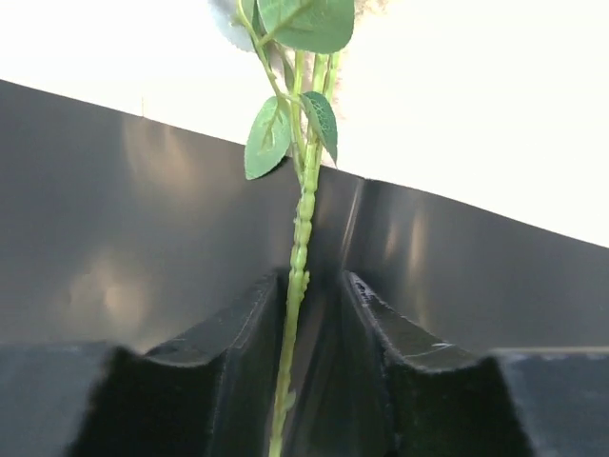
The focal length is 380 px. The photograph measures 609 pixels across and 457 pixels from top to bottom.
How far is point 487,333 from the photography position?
0.505 ft

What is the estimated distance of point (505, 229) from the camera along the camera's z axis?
0.497ft

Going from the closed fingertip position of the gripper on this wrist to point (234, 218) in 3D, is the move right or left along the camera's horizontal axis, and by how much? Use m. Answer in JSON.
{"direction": "left", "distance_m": 0.029}

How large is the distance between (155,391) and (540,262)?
0.516 feet

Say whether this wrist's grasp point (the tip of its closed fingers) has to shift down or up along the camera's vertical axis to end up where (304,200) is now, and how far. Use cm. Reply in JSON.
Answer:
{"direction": "up", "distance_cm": 3.0}

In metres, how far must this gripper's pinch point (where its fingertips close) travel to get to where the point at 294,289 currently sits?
0.012

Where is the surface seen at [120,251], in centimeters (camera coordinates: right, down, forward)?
(-7.6, 0.7, 14.8)

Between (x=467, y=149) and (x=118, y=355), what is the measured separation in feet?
0.488

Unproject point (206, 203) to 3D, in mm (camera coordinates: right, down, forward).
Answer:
(-42, -12, 147)

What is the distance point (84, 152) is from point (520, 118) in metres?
0.174

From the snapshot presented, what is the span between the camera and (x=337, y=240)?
0.150m

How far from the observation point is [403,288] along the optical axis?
0.498ft

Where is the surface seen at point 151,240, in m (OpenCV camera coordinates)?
(-0.064, 0.002, 0.148)

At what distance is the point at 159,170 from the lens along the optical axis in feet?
0.482

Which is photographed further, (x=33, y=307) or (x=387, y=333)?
(x=33, y=307)

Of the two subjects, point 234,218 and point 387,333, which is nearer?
point 387,333

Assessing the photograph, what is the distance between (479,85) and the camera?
0.148 meters

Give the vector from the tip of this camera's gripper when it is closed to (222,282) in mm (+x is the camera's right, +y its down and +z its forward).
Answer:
(-35, 1, 0)

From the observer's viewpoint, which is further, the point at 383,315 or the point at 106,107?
the point at 106,107

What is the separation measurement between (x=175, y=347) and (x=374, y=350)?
0.039 meters

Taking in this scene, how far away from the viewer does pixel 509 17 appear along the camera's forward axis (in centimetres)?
14.6

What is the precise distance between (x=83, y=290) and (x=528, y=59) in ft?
0.661

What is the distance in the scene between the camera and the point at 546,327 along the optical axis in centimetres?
15.4

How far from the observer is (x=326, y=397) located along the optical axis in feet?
0.498

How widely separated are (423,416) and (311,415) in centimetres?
11.5
